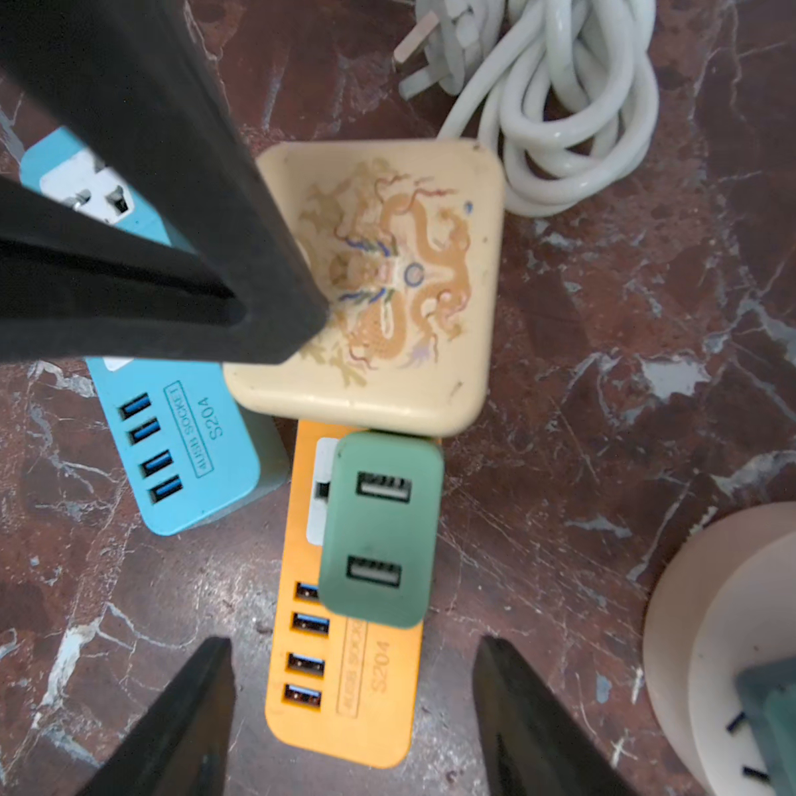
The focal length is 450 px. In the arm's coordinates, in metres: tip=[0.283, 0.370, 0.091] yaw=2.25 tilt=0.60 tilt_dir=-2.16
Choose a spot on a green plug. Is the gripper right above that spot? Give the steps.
Green plug: at (383, 528)
Spot straight below the gripper: (396, 563)
Gap right in the picture ≈ 0.005 m (as if seen from straight overhead; perspective puts the point's pixel left of the landing spot)
Gap up in the picture ≈ 0.024 m
Picture right, in the arm's axes = (cos(yaw), sin(yaw)) = (cos(2.25), sin(2.25)) = (-0.628, 0.778)
Picture up, in the arm's axes = (-sin(yaw), cos(yaw)) = (-0.778, -0.628)
Move = gap right · picture right + gap up · picture up = 0.005 · (-0.628, 0.778) + 0.024 · (-0.778, -0.628) = (-0.022, -0.011) m
Target = tip + move = (0.283, 0.370) + (-0.022, -0.011) = (0.261, 0.359) m
Length of the move = √((-0.022)² + (-0.011)²) = 0.025 m
Lined up (within 0.02 m)? 0.025 ≥ 0.02, so no
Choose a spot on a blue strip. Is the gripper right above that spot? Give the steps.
Blue strip: at (178, 448)
Spot straight below the gripper: (396, 563)
Gap right in the picture ≈ -0.075 m
Gap up in the picture ≈ 0.041 m
Picture right, in the arm's axes = (cos(yaw), sin(yaw)) = (cos(2.25), sin(2.25)) = (-0.628, 0.778)
Picture up, in the arm's axes = (-sin(yaw), cos(yaw)) = (-0.778, -0.628)
Move = gap right · picture right + gap up · picture up = -0.075 · (-0.628, 0.778) + 0.041 · (-0.778, -0.628) = (0.015, -0.084) m
Target = tip + move = (0.283, 0.370) + (0.015, -0.084) = (0.298, 0.286) m
Length of the move = √(0.015² + (-0.084)²) = 0.085 m
Lined up (within 0.02 m)? 0.085 ≥ 0.02, so no
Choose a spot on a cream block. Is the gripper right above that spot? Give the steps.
Cream block: at (393, 274)
Spot straight below the gripper: (396, 563)
Gap right in the picture ≈ 0.009 m
Gap up in the picture ≈ 0.074 m
Picture right, in the arm's axes = (cos(yaw), sin(yaw)) = (cos(2.25), sin(2.25)) = (-0.628, 0.778)
Picture up, in the arm's axes = (-sin(yaw), cos(yaw)) = (-0.778, -0.628)
Move = gap right · picture right + gap up · picture up = 0.009 · (-0.628, 0.778) + 0.074 · (-0.778, -0.628) = (-0.063, -0.039) m
Target = tip + move = (0.283, 0.370) + (-0.063, -0.039) = (0.220, 0.331) m
Length of the move = √((-0.063)² + (-0.039)²) = 0.074 m
Lined up (within 0.02 m)? 0.074 ≥ 0.02, so no
